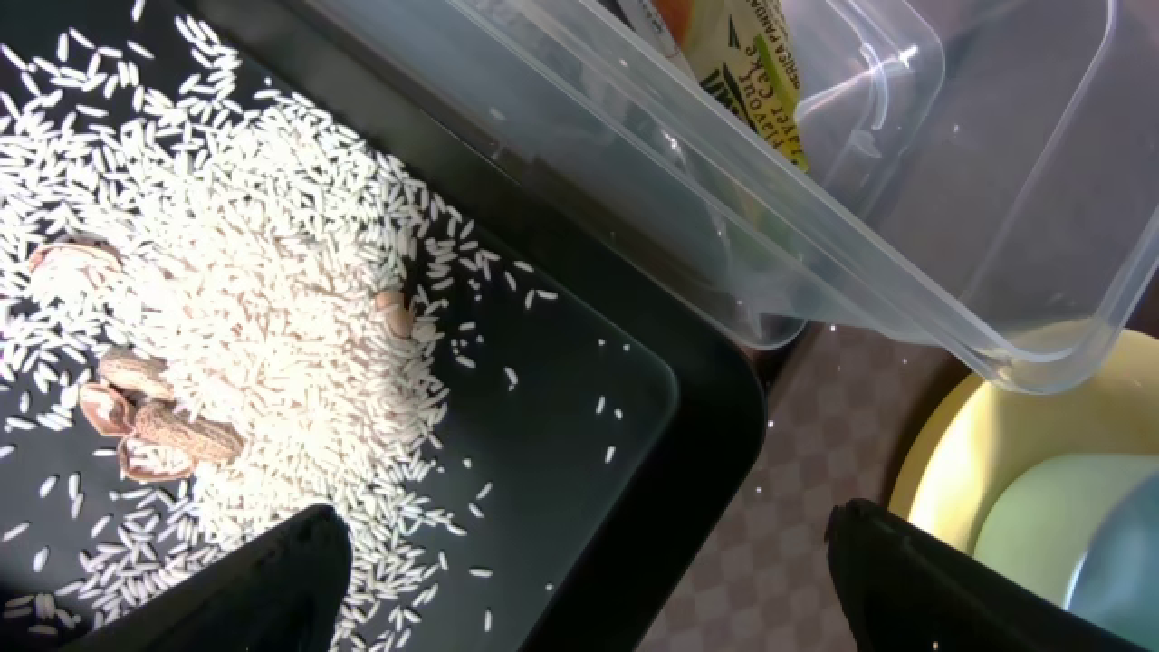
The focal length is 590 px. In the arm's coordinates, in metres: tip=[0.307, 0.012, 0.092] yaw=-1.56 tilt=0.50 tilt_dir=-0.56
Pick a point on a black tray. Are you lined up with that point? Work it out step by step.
Black tray: at (618, 417)
Going straight down, the gripper lands at: (493, 418)
Offset right in the image ≈ 0.043 m
Offset up in the image ≈ -0.001 m
Image right, in the arm's axes = (cos(yaw), sin(yaw)) = (cos(-1.56), sin(-1.56)) = (0.011, -1.000)
Image up, in the arm's axes = (-sin(yaw), cos(yaw)) = (1.000, 0.011)
Move = offset right × image right + offset up × image up = 0.043 × (0.011, -1.000) + (-0.001) × (1.000, 0.011) = (-0.001, -0.043) m
Target = tip + move = (0.307, 0.012) + (-0.001, -0.043) = (0.306, -0.031) m
Length of the move = √((-0.001)² + (-0.043)²) = 0.043 m
Lined up (within 0.02 m)? 0.043 ≥ 0.02, so no
